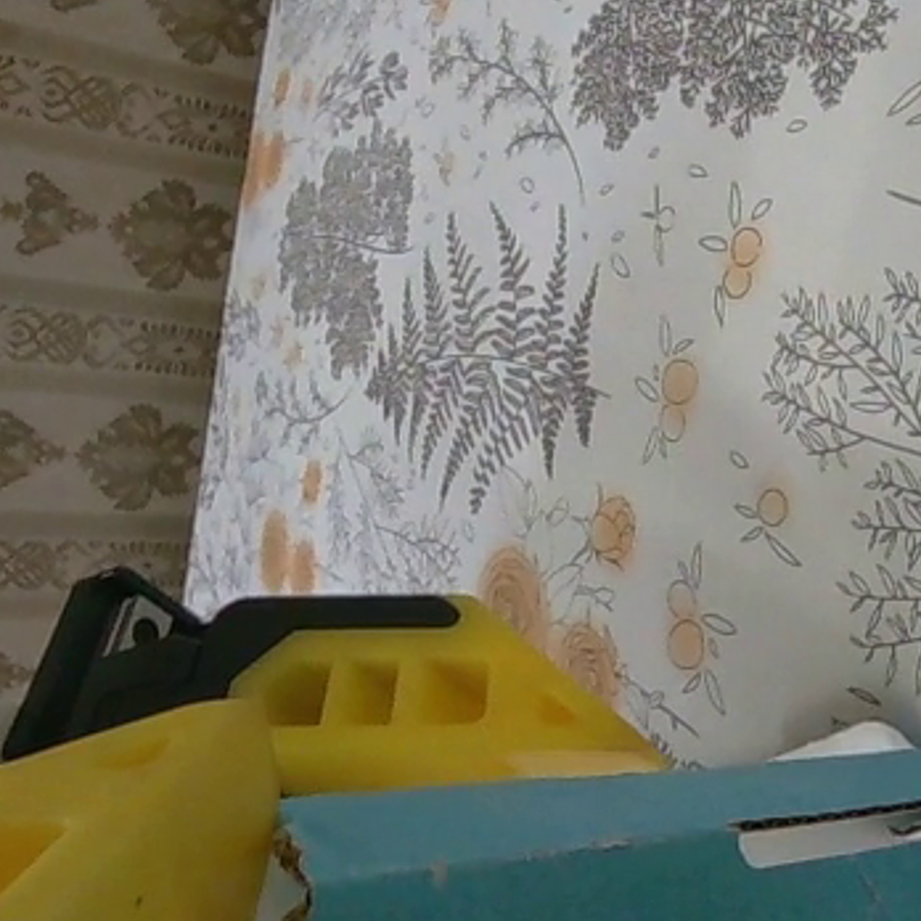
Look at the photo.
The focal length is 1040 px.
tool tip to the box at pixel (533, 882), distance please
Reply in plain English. Measured from the fingertips, the box at pixel (533, 882) is 1.6 centimeters away.
